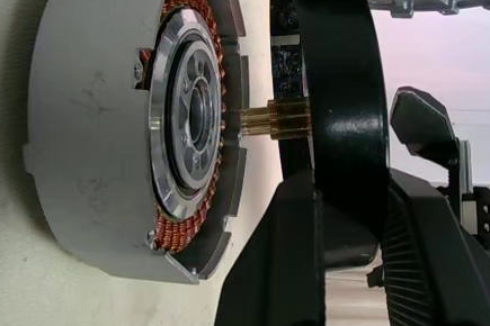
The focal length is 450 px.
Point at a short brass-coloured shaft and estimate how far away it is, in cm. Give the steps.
Pixel: (274, 120)
Edge pixels: (274, 100), (277, 139)
Span in the image = √((277 - 274)² + (139 - 100)²) = 39 px
Physical span ≈ 1.2 cm
Depth = focal length × physical span / span in the image = 450 × 1.2 / 39 = 13.8 cm
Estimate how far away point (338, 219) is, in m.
0.089
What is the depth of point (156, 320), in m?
0.177
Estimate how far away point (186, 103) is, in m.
0.125
